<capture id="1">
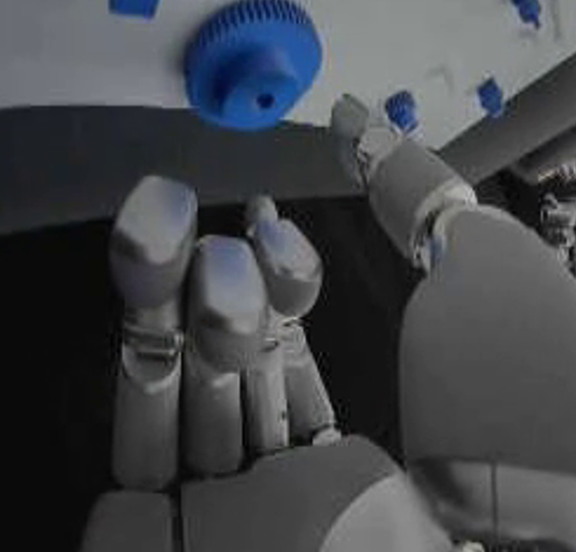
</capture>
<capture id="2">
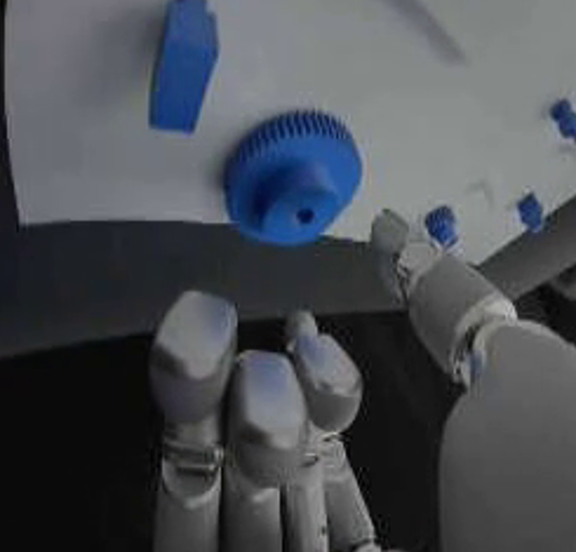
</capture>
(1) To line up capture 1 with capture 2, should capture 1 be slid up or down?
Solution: Down
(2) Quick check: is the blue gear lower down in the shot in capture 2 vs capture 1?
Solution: Yes
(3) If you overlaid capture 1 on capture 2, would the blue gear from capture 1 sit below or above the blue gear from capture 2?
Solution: Above
